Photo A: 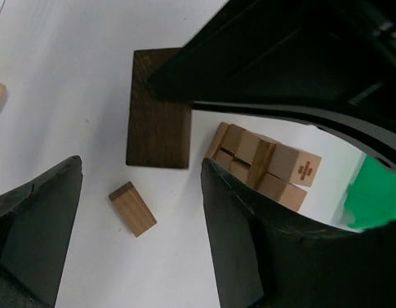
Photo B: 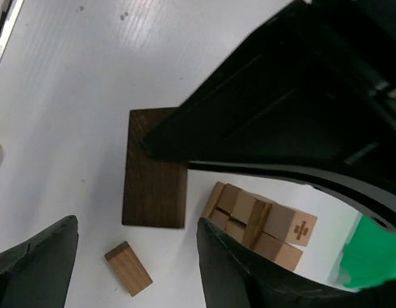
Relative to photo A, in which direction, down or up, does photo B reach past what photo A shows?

Up.

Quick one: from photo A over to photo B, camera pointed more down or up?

Up.

